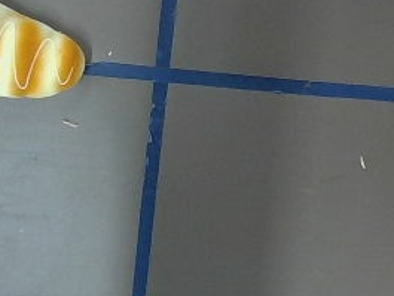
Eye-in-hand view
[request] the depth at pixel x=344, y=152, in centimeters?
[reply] ~48.3 centimeters
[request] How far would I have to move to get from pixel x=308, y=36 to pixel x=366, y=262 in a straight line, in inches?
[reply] ~6.7 inches
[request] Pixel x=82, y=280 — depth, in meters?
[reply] ~0.488 meters
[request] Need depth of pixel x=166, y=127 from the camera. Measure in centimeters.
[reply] ~46.9 centimeters
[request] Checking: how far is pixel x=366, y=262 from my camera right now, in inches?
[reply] ~19.8 inches
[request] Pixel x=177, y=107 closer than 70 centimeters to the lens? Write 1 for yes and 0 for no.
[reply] 1
